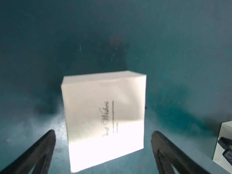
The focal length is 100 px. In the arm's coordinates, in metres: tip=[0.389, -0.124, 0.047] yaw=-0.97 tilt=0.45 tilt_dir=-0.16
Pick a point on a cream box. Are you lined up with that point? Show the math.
Cream box: at (101, 101)
Spot straight below the gripper: (103, 137)
Gap right in the image: about -0.004 m
Gap up in the image: about 0.035 m
Image right, in the arm's axes = (cos(yaw), sin(yaw)) = (cos(-0.97), sin(-0.97)) = (0.565, -0.825)
Image up, in the arm's axes = (-sin(yaw), cos(yaw)) = (0.825, 0.565)
Move = gap right * image right + gap up * image up = -0.004 * (0.565, -0.825) + 0.035 * (0.825, 0.565) = (0.027, 0.023) m
Goal = tip + move = (0.389, -0.124) + (0.027, 0.023) = (0.416, -0.101) m
Distance to move = sqrt(0.027^2 + 0.023^2) = 0.035 m
Lined up (within 0.02 m)? 0.035 >= 0.02, so no
